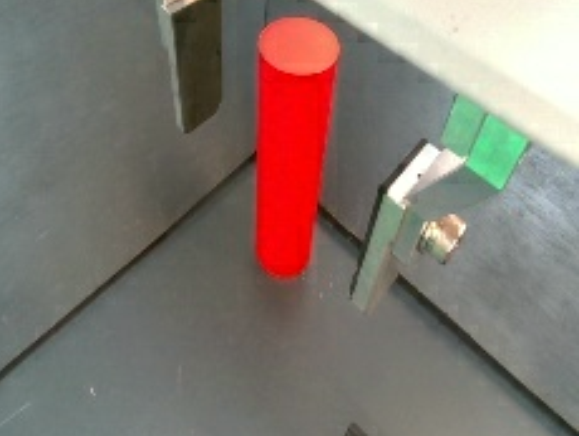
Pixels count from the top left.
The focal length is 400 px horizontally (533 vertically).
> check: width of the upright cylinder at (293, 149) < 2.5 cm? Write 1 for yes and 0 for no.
0
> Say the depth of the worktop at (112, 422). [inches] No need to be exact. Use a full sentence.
The worktop at (112, 422) sits 11 in from the camera.
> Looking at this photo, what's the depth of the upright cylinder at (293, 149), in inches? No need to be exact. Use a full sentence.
The depth of the upright cylinder at (293, 149) is 10 in.
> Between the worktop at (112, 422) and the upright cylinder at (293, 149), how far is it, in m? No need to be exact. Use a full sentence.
distance from the upright cylinder at (293, 149) to the worktop at (112, 422) is roughly 0.19 m
